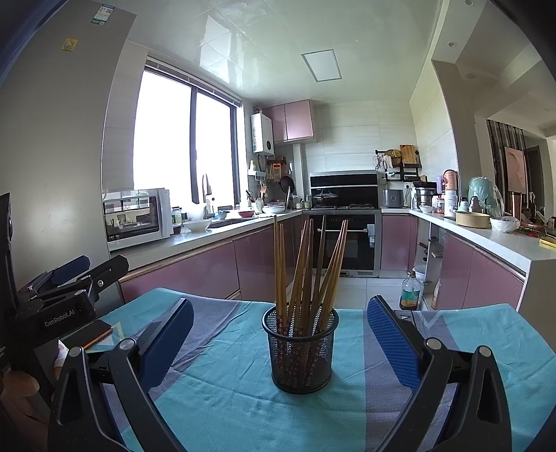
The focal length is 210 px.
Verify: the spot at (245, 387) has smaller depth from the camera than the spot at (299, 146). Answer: Yes
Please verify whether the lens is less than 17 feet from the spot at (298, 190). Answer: Yes
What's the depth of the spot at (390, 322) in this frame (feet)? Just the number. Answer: 0.3
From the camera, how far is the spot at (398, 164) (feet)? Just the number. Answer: 7.5
